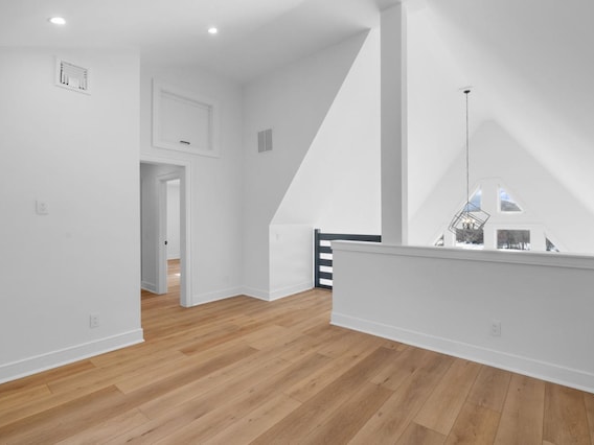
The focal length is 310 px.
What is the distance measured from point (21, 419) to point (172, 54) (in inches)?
150

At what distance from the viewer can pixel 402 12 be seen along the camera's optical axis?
3.23 m

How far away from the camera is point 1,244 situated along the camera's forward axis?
101 inches

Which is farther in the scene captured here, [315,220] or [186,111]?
[315,220]

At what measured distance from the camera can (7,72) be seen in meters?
2.57

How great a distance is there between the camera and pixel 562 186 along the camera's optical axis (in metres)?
6.34

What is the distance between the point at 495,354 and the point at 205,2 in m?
3.98

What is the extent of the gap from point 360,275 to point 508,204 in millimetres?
5866

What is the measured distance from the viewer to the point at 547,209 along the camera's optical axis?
6.57m

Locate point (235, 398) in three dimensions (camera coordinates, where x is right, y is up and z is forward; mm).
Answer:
(-432, -1255, 2212)

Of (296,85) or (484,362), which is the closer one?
(484,362)

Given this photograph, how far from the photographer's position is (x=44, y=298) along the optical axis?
2.76 meters

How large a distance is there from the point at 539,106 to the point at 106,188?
15.1 ft

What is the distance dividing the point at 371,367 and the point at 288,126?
3277 millimetres

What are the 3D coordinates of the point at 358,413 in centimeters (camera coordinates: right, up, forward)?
(41, -125, 201)

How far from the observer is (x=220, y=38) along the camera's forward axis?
3.55 meters

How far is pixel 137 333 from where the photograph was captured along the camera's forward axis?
331 centimetres

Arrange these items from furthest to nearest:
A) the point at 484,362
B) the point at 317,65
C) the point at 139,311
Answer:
the point at 317,65 → the point at 139,311 → the point at 484,362

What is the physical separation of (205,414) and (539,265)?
2.70 metres

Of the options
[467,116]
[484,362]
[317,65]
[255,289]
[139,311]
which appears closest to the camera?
[484,362]

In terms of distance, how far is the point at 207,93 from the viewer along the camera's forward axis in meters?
4.64

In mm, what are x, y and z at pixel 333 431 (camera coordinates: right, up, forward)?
(219, -1256, 1838)

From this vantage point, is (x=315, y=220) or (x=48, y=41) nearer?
(x=48, y=41)
